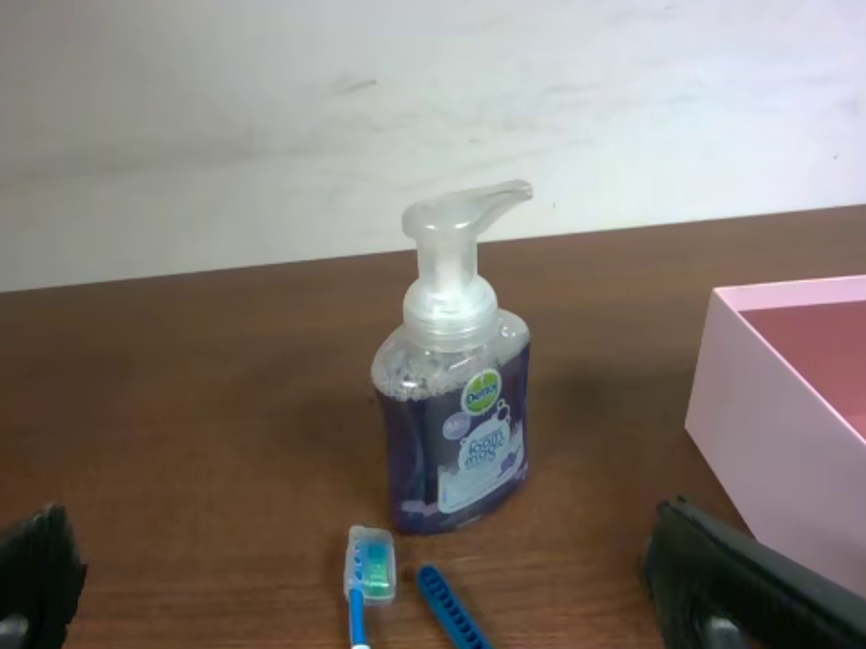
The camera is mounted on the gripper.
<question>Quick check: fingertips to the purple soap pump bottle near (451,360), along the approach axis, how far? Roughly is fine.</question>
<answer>Roughly 15 centimeters.</answer>
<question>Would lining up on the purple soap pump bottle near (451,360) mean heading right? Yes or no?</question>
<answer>Yes.</answer>
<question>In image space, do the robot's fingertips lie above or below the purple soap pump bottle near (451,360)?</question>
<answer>Below.</answer>
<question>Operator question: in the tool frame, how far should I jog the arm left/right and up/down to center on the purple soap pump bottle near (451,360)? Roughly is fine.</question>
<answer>Right: 4 centimeters / down: 5 centimeters.</answer>
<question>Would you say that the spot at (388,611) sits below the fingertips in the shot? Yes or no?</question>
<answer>Yes.</answer>
